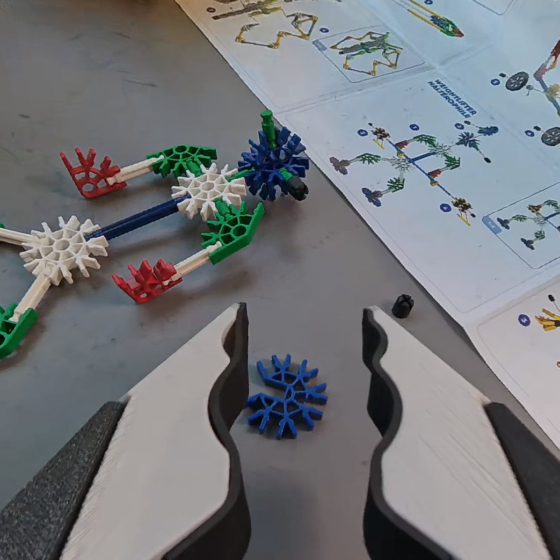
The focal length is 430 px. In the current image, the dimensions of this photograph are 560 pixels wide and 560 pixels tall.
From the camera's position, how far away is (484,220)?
0.261m

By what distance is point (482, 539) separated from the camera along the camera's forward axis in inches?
2.28

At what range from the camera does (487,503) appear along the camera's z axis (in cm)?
6.4

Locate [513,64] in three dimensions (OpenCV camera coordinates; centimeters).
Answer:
(17.8, -15.5, 34.8)

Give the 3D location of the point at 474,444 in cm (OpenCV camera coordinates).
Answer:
(3.8, 3.2, 7.7)

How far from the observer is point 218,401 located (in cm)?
9.3

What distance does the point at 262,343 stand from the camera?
0.662 ft

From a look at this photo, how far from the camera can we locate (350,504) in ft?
0.516

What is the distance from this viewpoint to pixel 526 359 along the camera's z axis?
20.3 cm

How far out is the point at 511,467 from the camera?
0.071m

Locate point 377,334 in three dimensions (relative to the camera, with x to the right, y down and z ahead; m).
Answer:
(0.028, 0.017, 0.119)

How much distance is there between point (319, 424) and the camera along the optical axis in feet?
0.583
